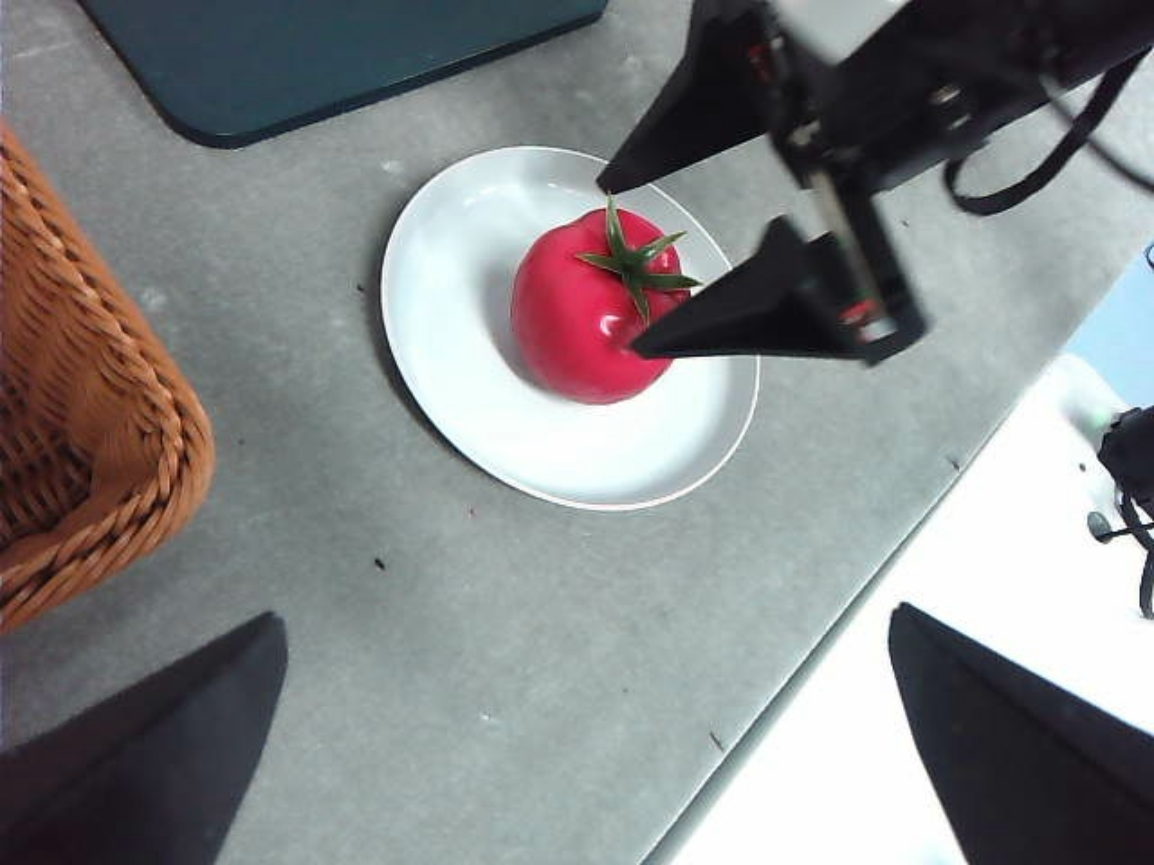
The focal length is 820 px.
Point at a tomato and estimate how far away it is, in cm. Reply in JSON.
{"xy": [599, 278], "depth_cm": 33.6}
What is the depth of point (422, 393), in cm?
34.3
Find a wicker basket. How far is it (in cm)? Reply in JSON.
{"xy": [105, 433], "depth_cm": 26.6}
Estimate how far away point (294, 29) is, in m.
0.39
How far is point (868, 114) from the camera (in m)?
0.24
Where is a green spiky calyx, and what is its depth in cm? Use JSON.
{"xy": [631, 262], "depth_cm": 33.5}
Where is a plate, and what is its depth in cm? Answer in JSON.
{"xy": [631, 455], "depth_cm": 38.0}
